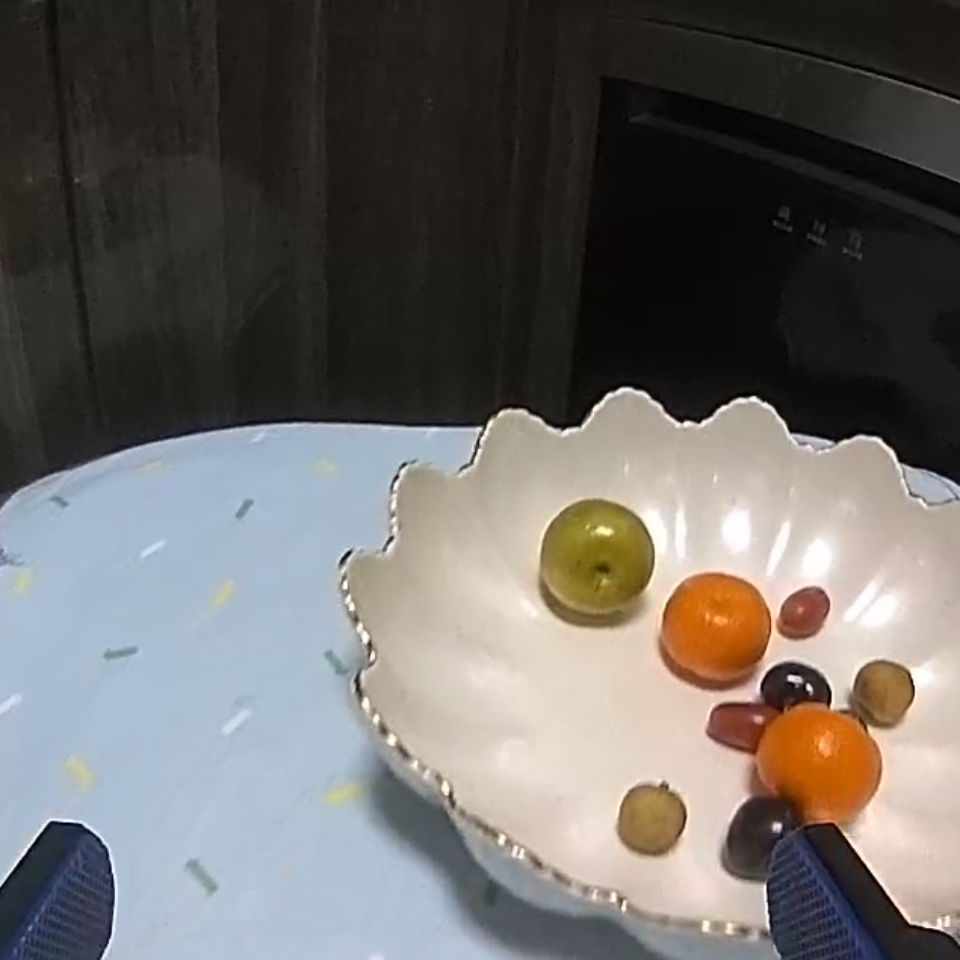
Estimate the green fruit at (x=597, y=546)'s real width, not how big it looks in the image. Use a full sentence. The width across the green fruit at (x=597, y=546) works out to 4.7 centimetres.
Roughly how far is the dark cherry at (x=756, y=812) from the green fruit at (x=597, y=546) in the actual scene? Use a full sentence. The distance separating the dark cherry at (x=756, y=812) and the green fruit at (x=597, y=546) is roughly 13.0 centimetres.
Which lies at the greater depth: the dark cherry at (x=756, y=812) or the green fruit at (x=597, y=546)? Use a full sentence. Between the green fruit at (x=597, y=546) and the dark cherry at (x=756, y=812), the one that lies farther from the camera is the green fruit.
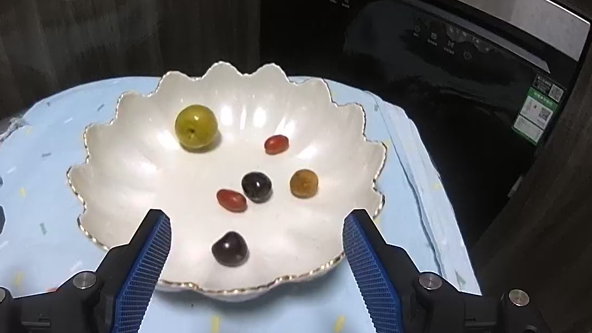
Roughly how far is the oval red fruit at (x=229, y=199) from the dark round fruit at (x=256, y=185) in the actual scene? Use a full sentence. The distance separating the oval red fruit at (x=229, y=199) and the dark round fruit at (x=256, y=185) is roughly 2.8 centimetres.
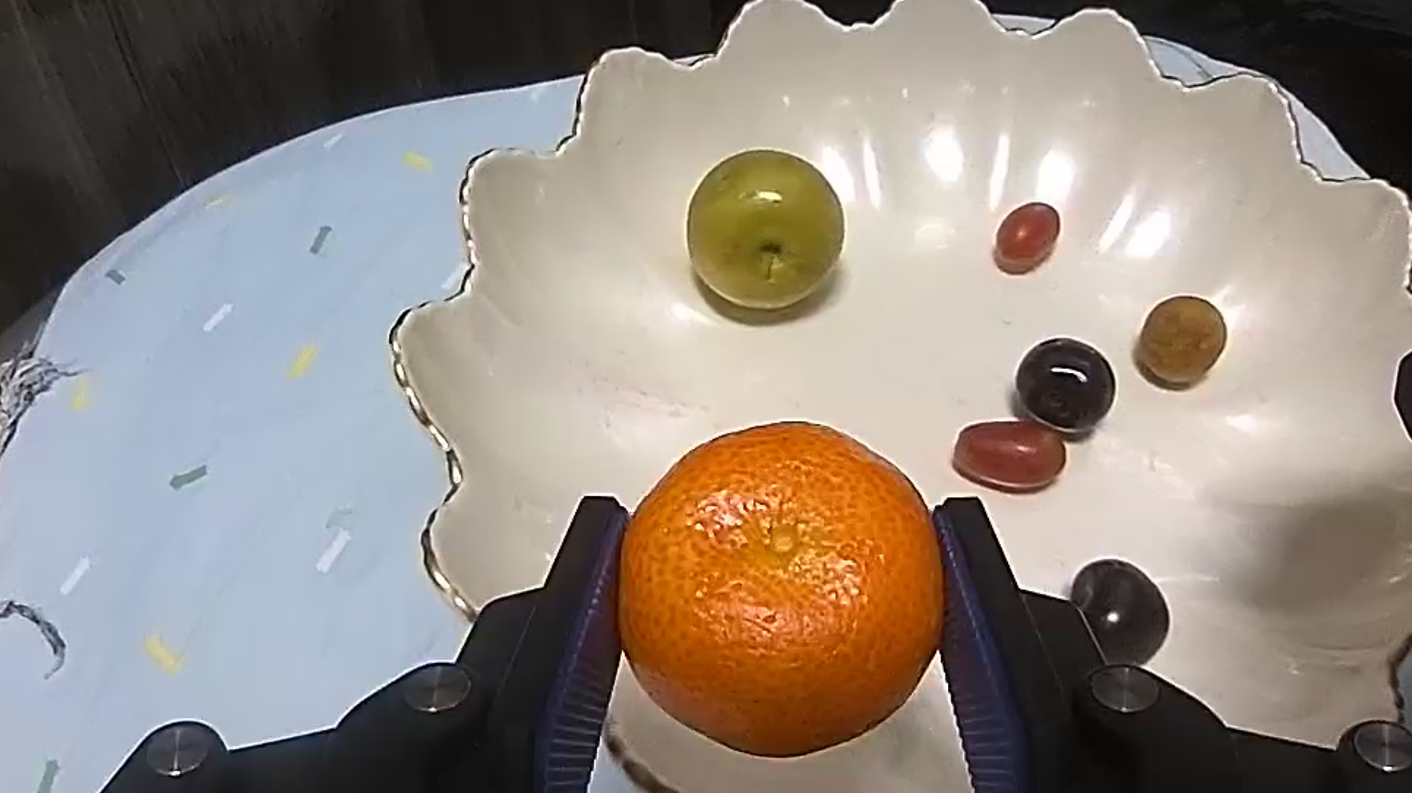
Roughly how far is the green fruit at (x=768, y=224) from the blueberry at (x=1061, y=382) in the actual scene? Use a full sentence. The distance separating the green fruit at (x=768, y=224) and the blueberry at (x=1061, y=382) is roughly 9.5 centimetres.
